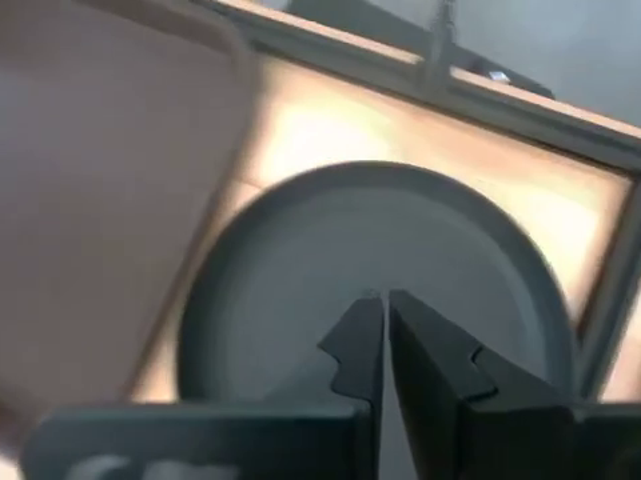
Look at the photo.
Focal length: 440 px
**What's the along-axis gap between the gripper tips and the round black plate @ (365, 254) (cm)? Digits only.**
18.0

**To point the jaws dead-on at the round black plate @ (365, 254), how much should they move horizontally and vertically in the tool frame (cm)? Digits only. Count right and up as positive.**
0.9, -6.0

